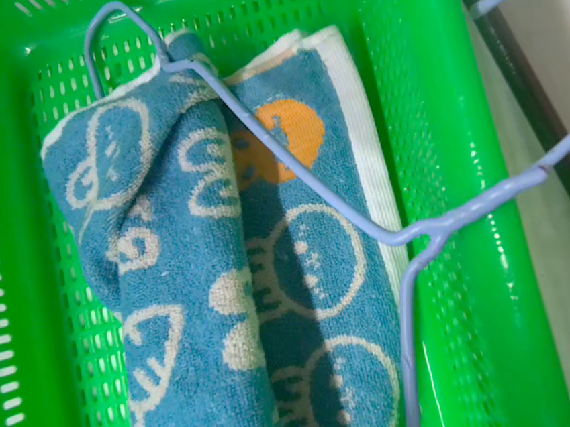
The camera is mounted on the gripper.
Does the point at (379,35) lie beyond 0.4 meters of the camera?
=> no
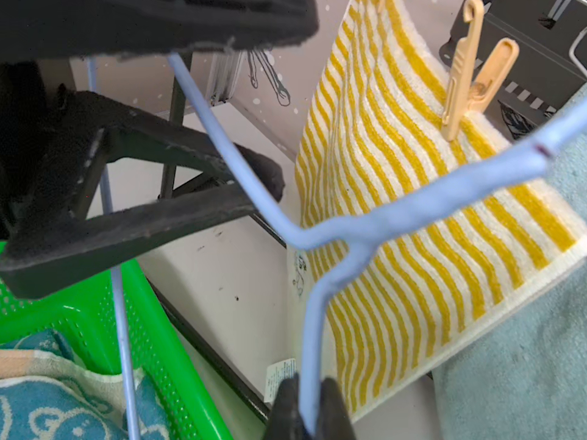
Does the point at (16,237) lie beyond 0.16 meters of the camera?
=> no
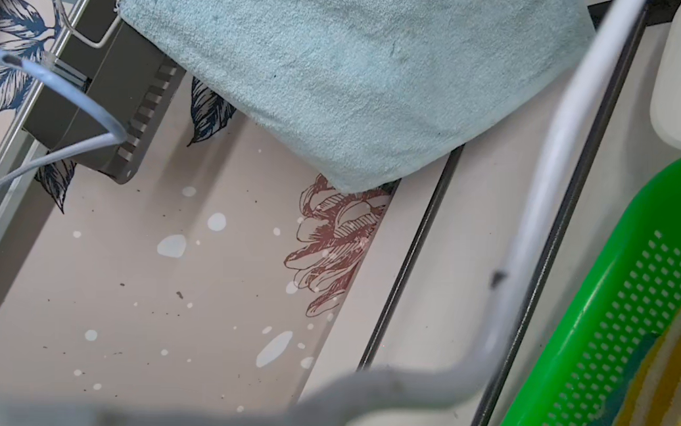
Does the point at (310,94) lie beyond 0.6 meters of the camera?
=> no
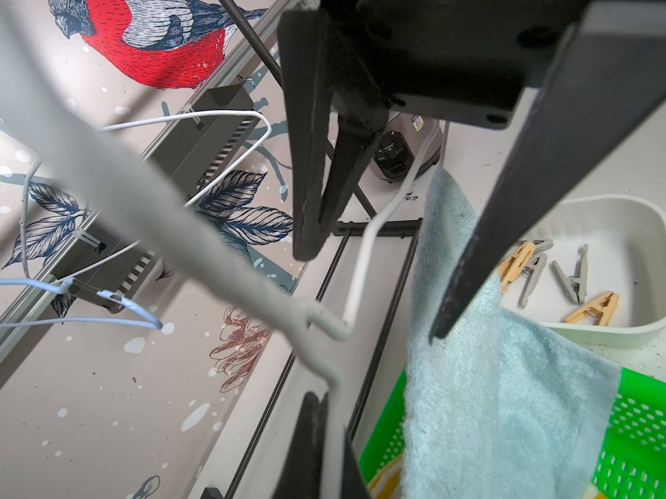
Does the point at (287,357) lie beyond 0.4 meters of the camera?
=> yes
